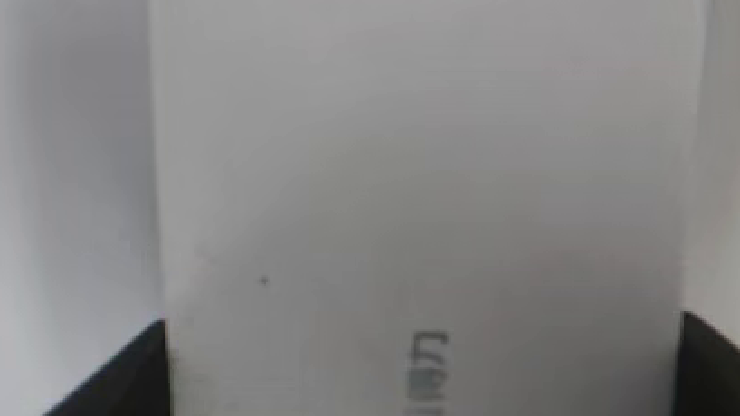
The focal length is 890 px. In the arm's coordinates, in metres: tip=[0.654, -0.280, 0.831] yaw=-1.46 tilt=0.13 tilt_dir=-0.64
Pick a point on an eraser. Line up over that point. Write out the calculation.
Eraser: at (426, 190)
Spot straight below the gripper: (420, 377)
Gap right in the image ≈ -0.001 m
Gap up in the image ≈ 0.032 m
Image right, in the arm's axes = (cos(yaw), sin(yaw)) = (cos(-1.46), sin(-1.46)) = (0.111, -0.994)
Image up, in the arm's axes = (-sin(yaw), cos(yaw)) = (0.994, 0.111)
Move = gap right × image right + gap up × image up = -0.001 × (0.111, -0.994) + 0.032 × (0.994, 0.111) = (0.032, 0.005) m
Goal = tip + move = (0.654, -0.280) + (0.032, 0.005) = (0.686, -0.275) m
Distance to move = √(0.032² + 0.005²) = 0.032 m
Lined up before the move (within 0.02 m)? 0.032 ≥ 0.02, so no
